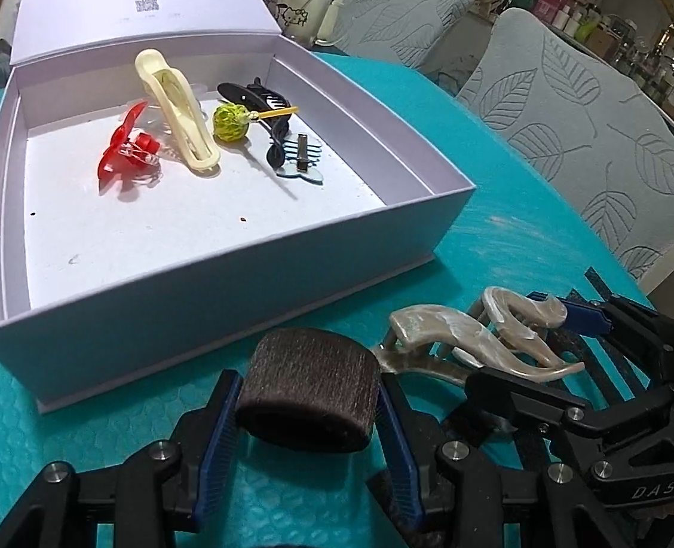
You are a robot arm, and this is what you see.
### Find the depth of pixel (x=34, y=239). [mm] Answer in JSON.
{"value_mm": 139}

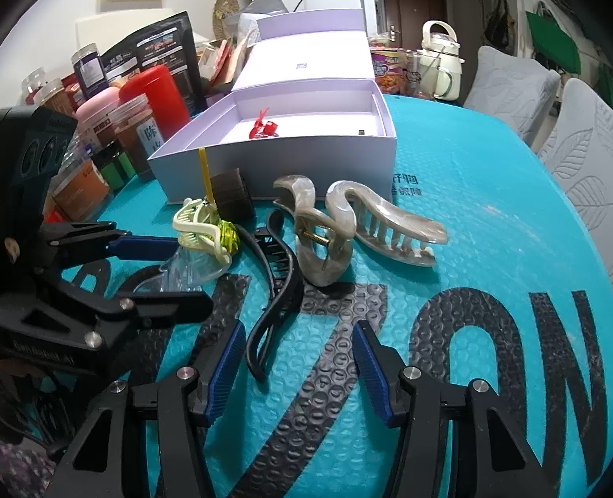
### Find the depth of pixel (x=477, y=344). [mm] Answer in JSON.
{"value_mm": 107}

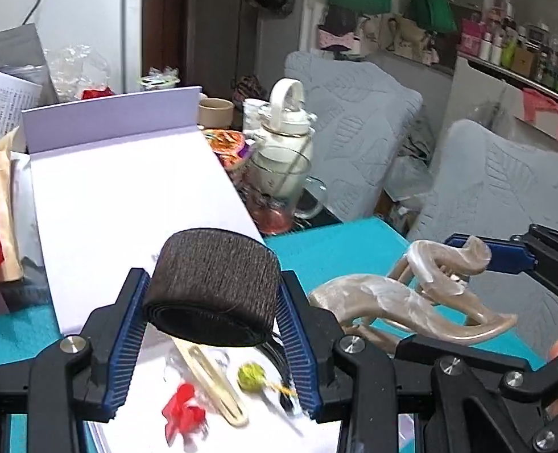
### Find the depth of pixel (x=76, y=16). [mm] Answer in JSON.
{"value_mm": 649}

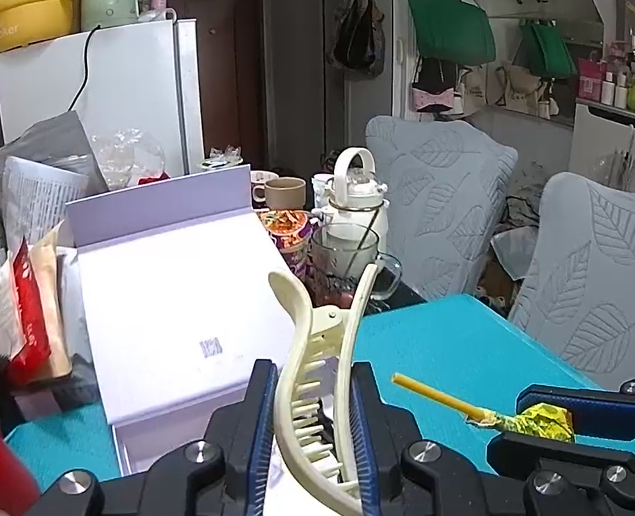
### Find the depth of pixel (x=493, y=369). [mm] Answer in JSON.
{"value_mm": 431}

